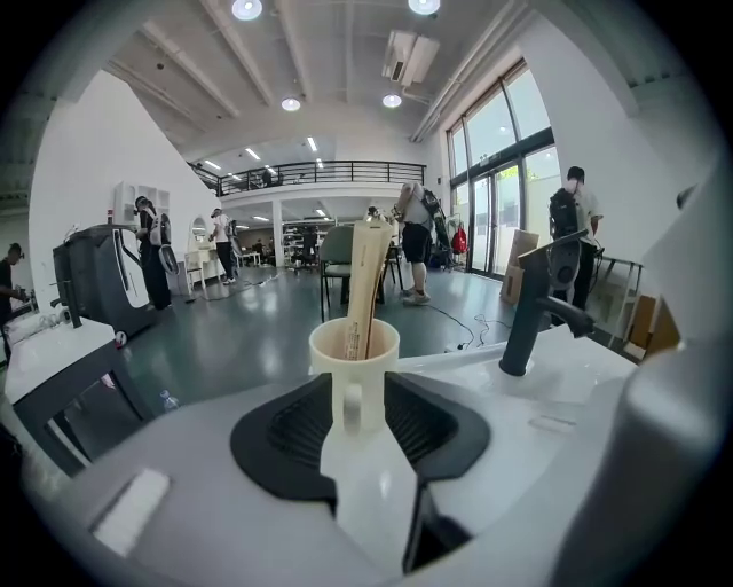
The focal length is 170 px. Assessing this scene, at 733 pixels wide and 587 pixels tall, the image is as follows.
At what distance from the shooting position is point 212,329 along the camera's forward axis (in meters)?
1.269

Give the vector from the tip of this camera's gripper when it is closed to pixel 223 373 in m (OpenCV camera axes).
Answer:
(-0.804, 0.428, 0.680)

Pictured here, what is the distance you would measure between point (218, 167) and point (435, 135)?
9001 mm

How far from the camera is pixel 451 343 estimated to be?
3.660 feet

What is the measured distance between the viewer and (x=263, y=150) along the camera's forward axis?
17.641 feet

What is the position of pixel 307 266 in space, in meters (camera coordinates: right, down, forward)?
(-1.568, -0.695, 4.896)

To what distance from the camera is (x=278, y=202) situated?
17.281 feet

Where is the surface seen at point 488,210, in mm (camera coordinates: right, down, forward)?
(2863, -1801, 3170)

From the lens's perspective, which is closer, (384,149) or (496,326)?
(496,326)

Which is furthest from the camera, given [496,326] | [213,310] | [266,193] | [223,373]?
[266,193]

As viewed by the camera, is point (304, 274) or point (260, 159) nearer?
point (304, 274)

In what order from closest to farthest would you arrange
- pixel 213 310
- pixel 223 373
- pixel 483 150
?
pixel 223 373
pixel 213 310
pixel 483 150

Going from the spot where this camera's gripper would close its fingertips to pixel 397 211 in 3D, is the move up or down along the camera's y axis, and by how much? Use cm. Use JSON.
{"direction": "up", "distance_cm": 96.1}

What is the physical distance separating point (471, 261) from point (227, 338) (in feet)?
16.207

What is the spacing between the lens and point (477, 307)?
177.9 centimetres

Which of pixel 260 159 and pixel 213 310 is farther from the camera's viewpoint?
pixel 260 159

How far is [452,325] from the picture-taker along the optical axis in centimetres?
139.7

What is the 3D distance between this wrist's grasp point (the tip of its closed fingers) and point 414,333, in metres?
1.275

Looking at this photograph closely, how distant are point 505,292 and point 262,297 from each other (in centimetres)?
339.0

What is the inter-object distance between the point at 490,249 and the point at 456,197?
2.213 m

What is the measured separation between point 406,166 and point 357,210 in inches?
99.94

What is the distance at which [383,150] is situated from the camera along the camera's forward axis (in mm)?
5210

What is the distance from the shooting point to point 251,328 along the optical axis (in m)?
1.349

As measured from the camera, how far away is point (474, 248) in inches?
151.33

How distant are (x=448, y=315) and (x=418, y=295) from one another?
1.367 feet

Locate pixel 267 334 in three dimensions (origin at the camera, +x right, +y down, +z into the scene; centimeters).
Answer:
(-75.5, 35.4, 127.2)

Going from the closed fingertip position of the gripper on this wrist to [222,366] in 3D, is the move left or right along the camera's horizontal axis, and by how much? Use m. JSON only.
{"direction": "left", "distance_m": 0.857}
